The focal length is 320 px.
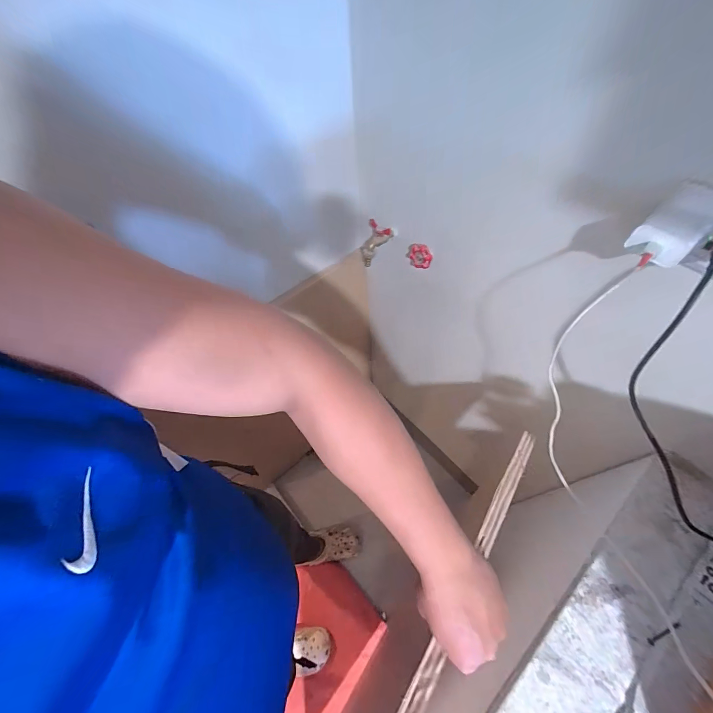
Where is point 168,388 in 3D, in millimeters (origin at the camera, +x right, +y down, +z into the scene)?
(-119, 20, 200)

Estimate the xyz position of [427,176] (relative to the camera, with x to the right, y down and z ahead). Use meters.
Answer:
(0.144, -0.363, 0.639)

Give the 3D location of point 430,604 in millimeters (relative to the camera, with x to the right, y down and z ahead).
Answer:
(73, 245, 313)

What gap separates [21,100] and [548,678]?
3.262ft

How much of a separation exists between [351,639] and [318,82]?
1471 millimetres

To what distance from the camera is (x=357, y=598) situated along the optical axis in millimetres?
1143

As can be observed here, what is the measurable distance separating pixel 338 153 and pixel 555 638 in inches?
30.61

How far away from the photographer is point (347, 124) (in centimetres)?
49.5

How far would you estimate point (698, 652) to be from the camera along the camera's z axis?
36.9 cm

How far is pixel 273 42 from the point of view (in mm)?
295

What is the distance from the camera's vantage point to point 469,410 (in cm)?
91.0

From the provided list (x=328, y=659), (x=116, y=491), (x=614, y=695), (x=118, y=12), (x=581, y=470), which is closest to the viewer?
(x=116, y=491)

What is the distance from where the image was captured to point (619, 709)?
1.159ft

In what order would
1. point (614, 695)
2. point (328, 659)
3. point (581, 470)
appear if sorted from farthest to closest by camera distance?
1. point (328, 659)
2. point (581, 470)
3. point (614, 695)

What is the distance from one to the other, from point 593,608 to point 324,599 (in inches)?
40.08

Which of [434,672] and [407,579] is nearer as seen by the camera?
[434,672]

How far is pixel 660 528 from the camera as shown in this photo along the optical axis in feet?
1.44

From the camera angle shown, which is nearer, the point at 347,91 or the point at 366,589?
the point at 347,91

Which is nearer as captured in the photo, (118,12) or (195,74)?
(118,12)

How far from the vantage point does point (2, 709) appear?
12.8 cm

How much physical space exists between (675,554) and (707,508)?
9.2 cm

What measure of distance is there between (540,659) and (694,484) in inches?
13.29

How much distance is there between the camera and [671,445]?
0.48 metres
